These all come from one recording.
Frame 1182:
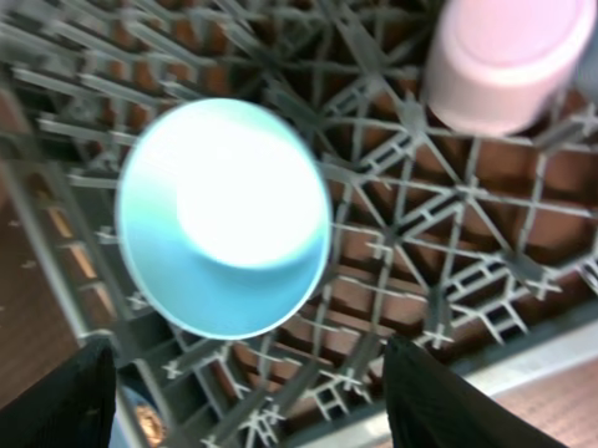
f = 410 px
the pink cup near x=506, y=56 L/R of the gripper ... Right.
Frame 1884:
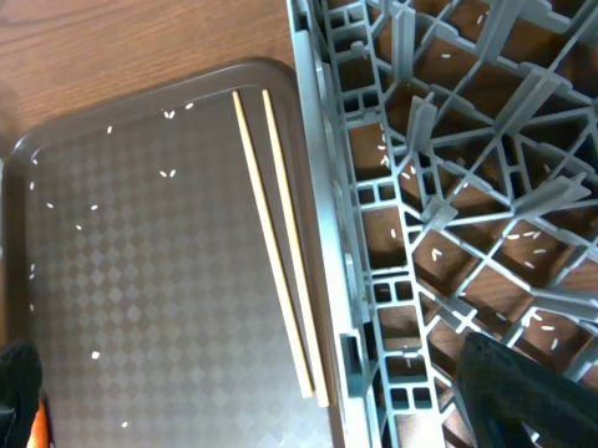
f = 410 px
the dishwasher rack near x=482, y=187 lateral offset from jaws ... Right by 5.6 in.
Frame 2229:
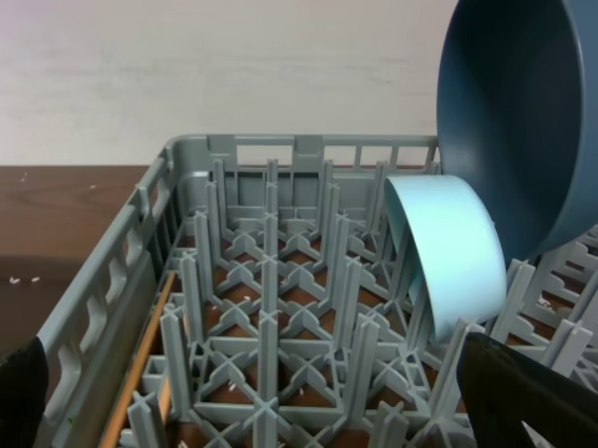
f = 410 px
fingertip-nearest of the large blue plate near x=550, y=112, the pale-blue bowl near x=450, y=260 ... The pale-blue bowl.
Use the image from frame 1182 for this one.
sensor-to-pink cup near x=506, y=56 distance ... 6.7 in.
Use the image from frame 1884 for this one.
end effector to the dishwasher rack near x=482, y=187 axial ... 6.5 in.
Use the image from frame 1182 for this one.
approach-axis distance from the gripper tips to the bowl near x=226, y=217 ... 5.6 in.
